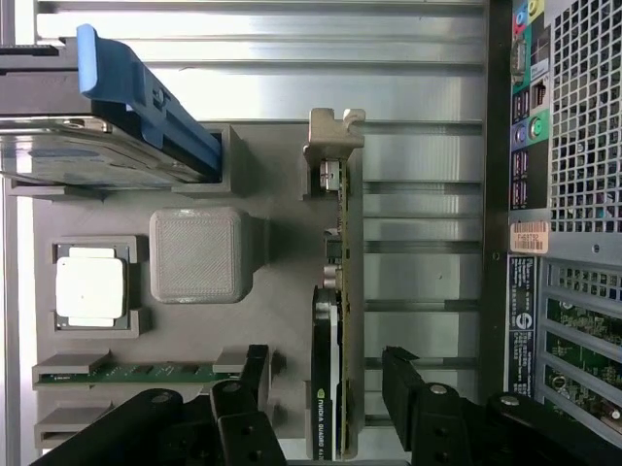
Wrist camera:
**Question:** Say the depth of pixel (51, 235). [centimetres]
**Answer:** 24.9

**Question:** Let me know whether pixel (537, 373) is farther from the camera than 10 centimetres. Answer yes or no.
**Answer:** yes

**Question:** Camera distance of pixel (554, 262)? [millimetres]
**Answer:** 227

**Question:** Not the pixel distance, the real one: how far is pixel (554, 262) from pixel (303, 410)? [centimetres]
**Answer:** 18.2

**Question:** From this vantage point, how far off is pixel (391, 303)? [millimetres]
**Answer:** 259

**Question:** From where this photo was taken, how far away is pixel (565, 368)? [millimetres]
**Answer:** 211

